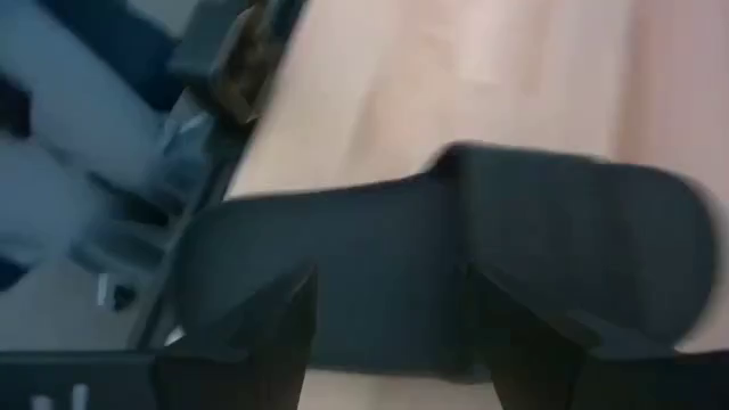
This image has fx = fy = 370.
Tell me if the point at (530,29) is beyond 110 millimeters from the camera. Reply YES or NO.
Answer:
YES
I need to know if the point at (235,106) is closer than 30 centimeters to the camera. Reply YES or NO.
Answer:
YES
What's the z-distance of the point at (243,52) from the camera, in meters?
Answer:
Looks like 0.187 meters.
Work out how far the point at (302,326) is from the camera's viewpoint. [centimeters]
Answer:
Roughly 8.5 centimeters.
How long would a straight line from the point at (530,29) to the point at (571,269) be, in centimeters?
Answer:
Around 16.1 centimeters.
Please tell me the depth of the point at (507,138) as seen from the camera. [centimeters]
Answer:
Depth: 20.1 centimeters.
